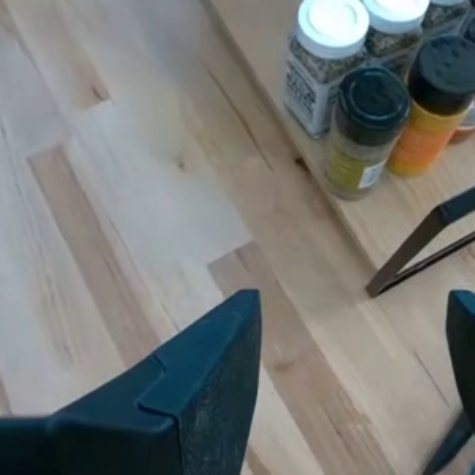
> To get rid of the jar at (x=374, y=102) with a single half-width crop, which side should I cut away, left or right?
right
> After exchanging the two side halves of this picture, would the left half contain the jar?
yes
